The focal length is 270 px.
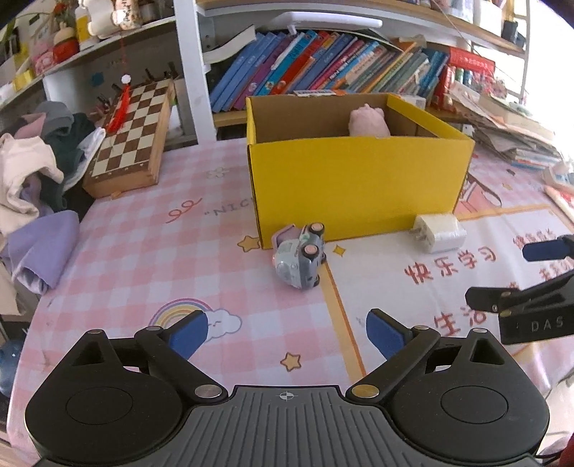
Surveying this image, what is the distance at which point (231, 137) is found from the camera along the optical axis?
582 mm

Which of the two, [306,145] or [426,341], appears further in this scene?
[306,145]

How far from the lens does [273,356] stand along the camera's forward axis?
200 mm

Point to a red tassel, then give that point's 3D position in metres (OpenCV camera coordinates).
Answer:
[120, 108], at (-0.348, -0.290, 0.422)

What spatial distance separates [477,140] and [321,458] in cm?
79.9

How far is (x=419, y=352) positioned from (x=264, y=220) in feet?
0.669

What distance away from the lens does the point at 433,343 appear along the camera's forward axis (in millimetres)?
79

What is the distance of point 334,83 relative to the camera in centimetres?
55.6

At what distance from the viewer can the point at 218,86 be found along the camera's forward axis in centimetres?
53.0

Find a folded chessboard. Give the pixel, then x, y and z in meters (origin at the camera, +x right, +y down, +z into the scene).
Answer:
(133,133), at (-0.287, -0.212, 0.405)

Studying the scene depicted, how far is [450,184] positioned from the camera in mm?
257

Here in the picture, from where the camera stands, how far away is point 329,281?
0.252 metres

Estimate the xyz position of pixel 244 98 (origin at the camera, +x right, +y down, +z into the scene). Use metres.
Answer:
(-0.102, -0.351, 0.555)

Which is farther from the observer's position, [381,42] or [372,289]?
[381,42]

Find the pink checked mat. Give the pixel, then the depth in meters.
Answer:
[144,259], 0.285 meters

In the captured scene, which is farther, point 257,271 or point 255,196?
point 257,271

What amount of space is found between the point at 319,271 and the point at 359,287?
1.66 inches

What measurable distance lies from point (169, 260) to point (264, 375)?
0.170m

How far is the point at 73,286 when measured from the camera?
0.255 meters

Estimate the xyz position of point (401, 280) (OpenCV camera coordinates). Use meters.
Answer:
(0.112, 0.033, 0.247)
